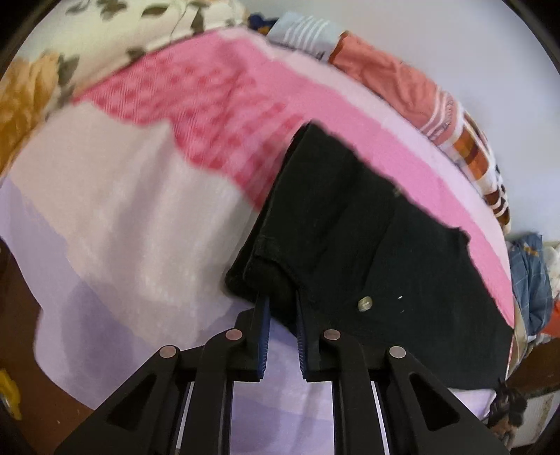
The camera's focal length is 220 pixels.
Q1. closer to camera: pixel 171,351 or pixel 208,129?
A1. Pixel 171,351

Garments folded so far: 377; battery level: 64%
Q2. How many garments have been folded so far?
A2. 377 garments

Q3. How far is the point @ 366,303 from where the picture was taken? I need it in mm.
A3. 148 mm

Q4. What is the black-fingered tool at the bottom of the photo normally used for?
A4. It is used for gripping and picking up objects.

Q5. Which is closer to where the photo was taken from, pixel 181,354 or pixel 404,329?
A5. Pixel 181,354

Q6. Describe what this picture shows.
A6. A black gripper is pinching a rumpled piece of dark fabric that lies on a pink and white patterned cloth, with more patterned fabrics around the edges.

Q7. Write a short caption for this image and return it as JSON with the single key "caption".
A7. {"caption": "A black gripper grasping dark fabric on a pink and white cloth"}

Q8. How far does pixel 320,301 lie from the point of view of this shot? I need it in mm.
A8. 137 mm

